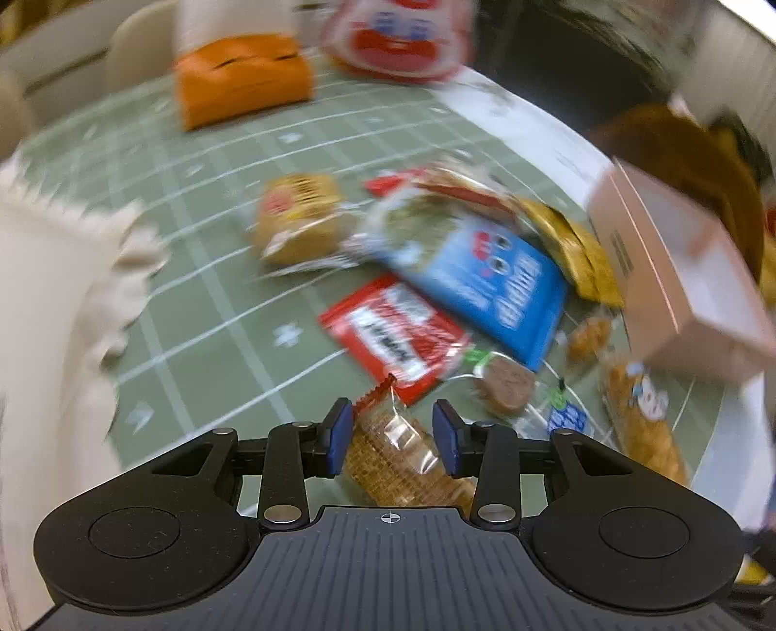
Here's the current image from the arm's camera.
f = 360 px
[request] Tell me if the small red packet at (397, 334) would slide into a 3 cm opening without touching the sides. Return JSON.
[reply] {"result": false}
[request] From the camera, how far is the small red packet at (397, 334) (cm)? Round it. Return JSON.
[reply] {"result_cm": 21}
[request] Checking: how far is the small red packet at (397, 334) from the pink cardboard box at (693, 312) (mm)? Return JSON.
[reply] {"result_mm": 202}
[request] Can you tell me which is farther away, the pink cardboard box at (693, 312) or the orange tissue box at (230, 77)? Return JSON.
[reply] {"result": "orange tissue box"}
